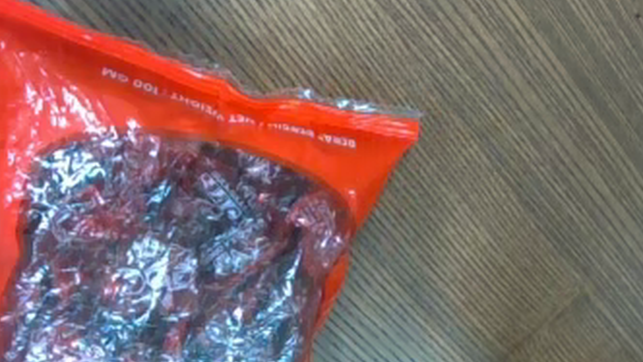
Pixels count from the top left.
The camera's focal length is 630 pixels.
Of the point at (x=301, y=8) and the point at (x=39, y=90), the one in front from the camera's view is the point at (x=39, y=90).
Comparing the point at (x=305, y=355) with the point at (x=136, y=60), the nearer to the camera is the point at (x=136, y=60).
The point at (x=262, y=271) sits 17 cm from the camera.
